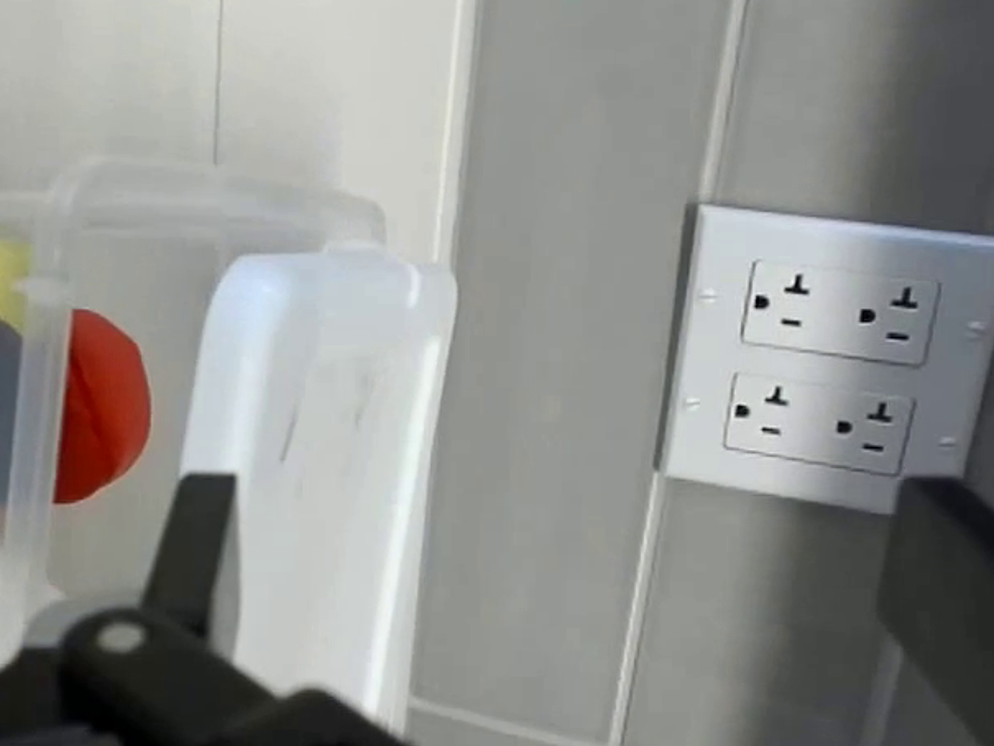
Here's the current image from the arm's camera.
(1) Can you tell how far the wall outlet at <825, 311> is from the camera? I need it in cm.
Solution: 45.7cm.
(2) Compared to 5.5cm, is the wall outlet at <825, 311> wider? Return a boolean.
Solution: False
